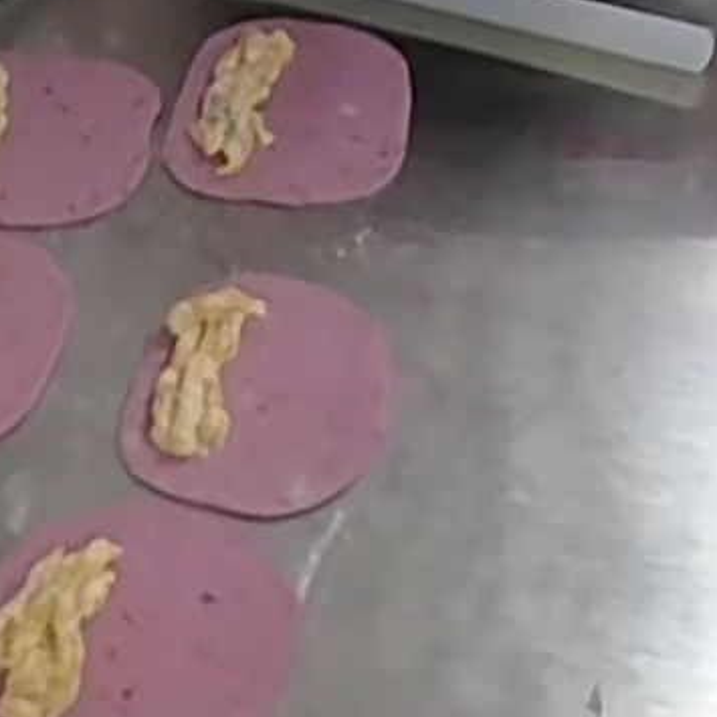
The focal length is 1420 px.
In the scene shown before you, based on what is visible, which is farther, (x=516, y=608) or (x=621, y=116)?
(x=621, y=116)

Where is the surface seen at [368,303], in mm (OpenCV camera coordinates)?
(5, -28, 741)

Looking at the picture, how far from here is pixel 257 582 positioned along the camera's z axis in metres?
0.662

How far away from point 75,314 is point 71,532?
0.126m

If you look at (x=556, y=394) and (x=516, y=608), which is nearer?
(x=516, y=608)

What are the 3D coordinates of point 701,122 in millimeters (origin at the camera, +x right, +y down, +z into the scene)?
(206, -142, 866)

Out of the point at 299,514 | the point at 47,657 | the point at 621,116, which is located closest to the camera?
the point at 47,657

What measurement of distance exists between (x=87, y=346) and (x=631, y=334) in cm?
27.8

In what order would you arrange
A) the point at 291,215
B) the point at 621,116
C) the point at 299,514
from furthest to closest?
1. the point at 621,116
2. the point at 291,215
3. the point at 299,514

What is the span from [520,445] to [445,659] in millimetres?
118

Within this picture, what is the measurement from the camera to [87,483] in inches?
27.08

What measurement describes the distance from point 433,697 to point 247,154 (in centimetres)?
32.3

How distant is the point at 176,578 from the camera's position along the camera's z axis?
661mm

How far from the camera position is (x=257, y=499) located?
68.8 centimetres

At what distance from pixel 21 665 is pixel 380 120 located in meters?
0.374

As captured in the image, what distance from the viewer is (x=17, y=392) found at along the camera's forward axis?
0.716 m

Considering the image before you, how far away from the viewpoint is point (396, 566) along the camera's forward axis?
668 mm

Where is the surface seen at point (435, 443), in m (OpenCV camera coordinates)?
(0.037, 0.041, 0.705)

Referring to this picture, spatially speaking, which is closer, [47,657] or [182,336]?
[47,657]

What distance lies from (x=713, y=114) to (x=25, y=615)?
0.500 meters

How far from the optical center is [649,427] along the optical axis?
27.81 inches

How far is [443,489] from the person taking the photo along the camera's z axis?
2.261ft

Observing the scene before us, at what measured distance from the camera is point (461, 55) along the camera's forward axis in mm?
893
